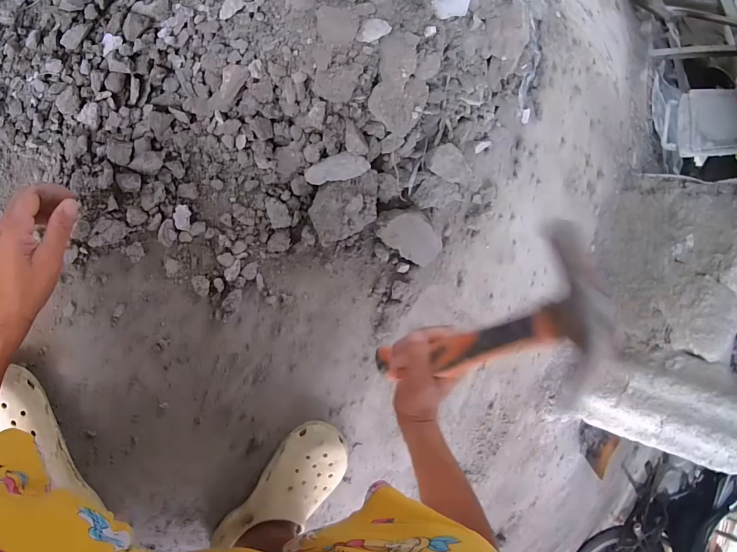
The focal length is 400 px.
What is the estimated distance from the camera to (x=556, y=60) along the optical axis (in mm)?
723

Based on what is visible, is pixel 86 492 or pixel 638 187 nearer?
pixel 86 492

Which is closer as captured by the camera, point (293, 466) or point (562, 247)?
point (562, 247)

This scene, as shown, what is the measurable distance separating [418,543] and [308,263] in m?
0.336

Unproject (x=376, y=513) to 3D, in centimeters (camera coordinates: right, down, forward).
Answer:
(1.2, 21.0, 30.6)

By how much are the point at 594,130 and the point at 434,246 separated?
65.5cm

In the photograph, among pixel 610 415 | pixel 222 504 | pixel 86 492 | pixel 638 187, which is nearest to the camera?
pixel 86 492

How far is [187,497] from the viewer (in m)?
0.422

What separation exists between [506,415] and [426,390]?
54.5 cm

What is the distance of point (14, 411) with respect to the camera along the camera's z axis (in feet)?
0.846

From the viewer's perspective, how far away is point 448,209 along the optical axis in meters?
0.591

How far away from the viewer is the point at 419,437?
1.212ft

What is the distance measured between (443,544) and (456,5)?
0.509 m

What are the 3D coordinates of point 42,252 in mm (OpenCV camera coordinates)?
(-233, -21, 213)

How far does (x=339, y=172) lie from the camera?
42.1 centimetres

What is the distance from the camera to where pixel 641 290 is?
2.540ft

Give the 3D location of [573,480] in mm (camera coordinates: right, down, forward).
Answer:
(789, 742, 1192)

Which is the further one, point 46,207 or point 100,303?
point 100,303

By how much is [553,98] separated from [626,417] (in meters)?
0.715

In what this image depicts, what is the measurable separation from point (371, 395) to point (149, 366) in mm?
312

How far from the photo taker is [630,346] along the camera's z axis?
753 mm

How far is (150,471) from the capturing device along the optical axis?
1.284 ft

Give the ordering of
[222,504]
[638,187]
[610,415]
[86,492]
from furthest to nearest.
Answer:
[638,187] → [610,415] → [222,504] → [86,492]
